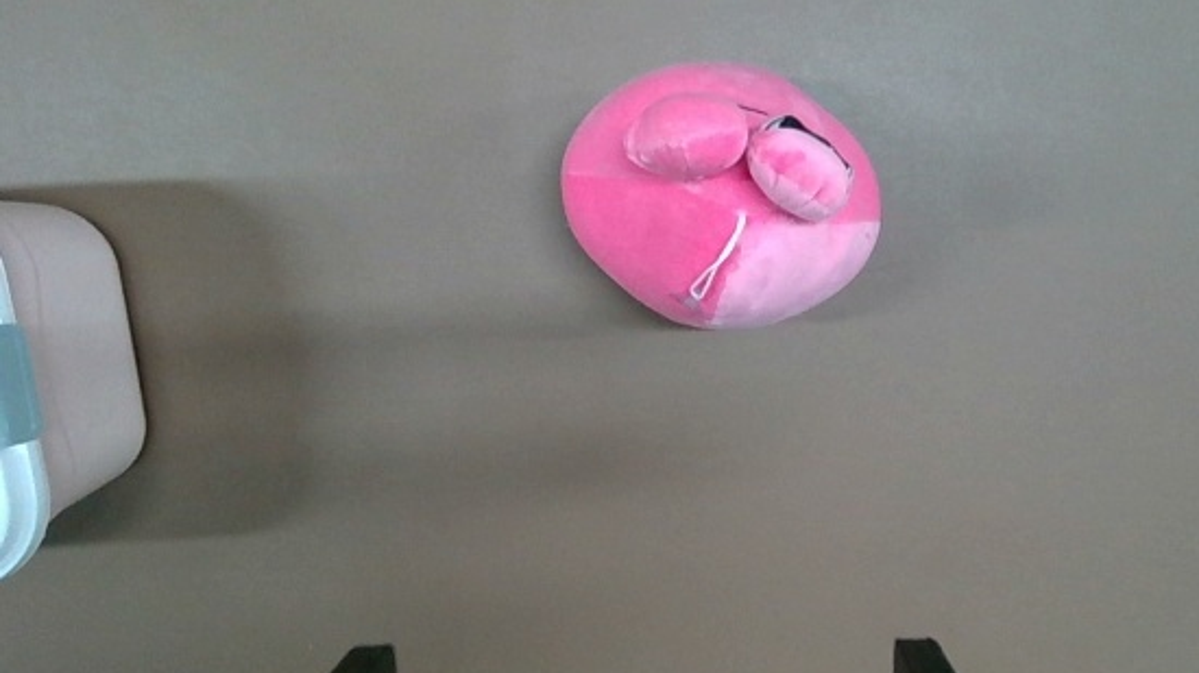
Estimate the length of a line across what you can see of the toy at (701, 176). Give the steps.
Physical span ≈ 16.3 cm
Endpoints: (617, 92), (823, 299)
Apparent span = √((823 - 617)² + (299 - 92)²) = 292 px
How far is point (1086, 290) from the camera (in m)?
0.579
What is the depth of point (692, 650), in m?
0.632
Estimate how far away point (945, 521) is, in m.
0.612
